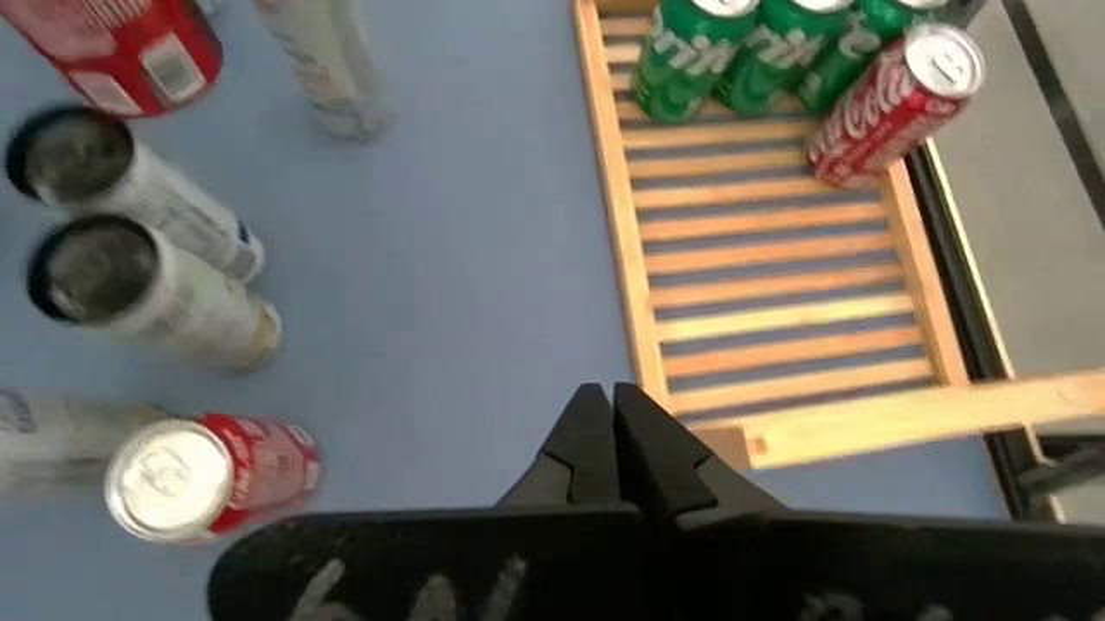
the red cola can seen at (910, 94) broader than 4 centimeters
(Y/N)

Y

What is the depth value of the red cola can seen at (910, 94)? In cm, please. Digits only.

35.7

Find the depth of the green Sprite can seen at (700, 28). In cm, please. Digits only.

35.5

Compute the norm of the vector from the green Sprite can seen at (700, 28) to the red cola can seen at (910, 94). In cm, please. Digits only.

14.3

